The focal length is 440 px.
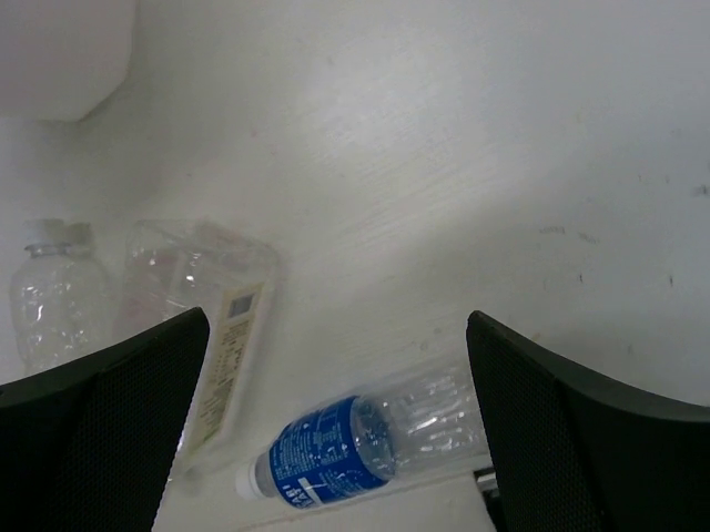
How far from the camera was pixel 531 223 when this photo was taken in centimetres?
28.3

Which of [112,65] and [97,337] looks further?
[97,337]

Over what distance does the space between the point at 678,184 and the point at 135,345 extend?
0.30 m

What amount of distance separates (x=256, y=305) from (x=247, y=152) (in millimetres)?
117

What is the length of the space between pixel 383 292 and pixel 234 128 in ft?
0.55

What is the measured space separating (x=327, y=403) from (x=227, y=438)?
10.1 centimetres

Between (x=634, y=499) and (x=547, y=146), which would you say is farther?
(x=547, y=146)

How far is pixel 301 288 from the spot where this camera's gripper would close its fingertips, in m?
0.19

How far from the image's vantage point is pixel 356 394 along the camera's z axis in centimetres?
33.4

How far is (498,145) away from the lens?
0.924 feet

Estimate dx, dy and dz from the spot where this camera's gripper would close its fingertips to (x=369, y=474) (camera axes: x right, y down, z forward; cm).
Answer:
(1.6, 11.3, 12.6)

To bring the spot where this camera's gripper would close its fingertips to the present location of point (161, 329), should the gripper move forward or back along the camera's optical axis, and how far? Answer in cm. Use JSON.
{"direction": "back", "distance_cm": 2.7}

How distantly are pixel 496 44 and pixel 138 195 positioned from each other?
29.7 cm

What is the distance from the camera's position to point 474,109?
0.926 feet

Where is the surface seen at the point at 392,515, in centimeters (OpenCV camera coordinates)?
(2.9, 19.2, 33.9)

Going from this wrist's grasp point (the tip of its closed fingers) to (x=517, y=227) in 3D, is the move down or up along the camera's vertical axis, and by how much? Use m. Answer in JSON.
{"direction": "up", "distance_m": 0.046}

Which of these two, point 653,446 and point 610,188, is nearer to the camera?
point 653,446

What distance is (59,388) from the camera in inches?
3.19

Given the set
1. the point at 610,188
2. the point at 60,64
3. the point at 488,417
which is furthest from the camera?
the point at 60,64

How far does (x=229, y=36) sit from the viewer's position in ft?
1.05

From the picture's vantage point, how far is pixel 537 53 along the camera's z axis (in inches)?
10.55

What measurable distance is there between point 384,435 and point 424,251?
137 millimetres

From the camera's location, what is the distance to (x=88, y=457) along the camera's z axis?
0.276 feet

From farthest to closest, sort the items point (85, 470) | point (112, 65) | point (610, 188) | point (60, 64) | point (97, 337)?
point (97, 337) → point (112, 65) → point (60, 64) → point (610, 188) → point (85, 470)

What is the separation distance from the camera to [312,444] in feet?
0.94

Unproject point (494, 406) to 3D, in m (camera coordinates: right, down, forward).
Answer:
(0.039, 0.038, 0.122)

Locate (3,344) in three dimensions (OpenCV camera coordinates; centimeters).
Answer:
(-35.3, 7.2, 43.1)
